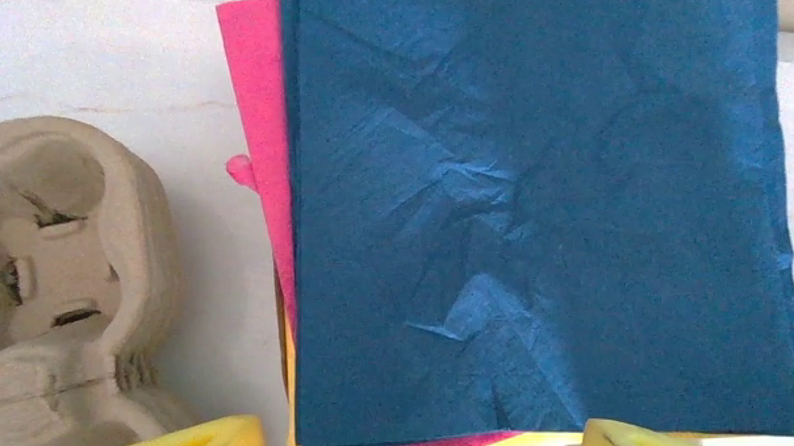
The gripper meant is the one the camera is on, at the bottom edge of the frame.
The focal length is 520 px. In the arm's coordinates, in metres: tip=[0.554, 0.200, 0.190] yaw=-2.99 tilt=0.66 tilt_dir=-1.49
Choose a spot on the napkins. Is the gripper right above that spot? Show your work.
Napkins: at (526, 195)
Where the gripper would land: (407, 401)
Offset right in the picture ≈ 0.047 m
Offset up in the picture ≈ 0.081 m
Picture right, in the arm's axes = (cos(yaw), sin(yaw)) = (cos(-2.99), sin(-2.99)) = (-0.989, -0.151)
Picture up, in the arm's axes = (-sin(yaw), cos(yaw)) = (0.151, -0.989)
Move = offset right · picture right + offset up · picture up = 0.047 · (-0.989, -0.151) + 0.081 · (0.151, -0.989) = (-0.034, -0.087) m
New position = tip + move = (0.554, 0.200) + (-0.034, -0.087) = (0.520, 0.113) m
Distance to move = √((-0.034)² + (-0.087)²) = 0.093 m
Lined up (within 0.02 m)? 0.093 ≥ 0.02, so no
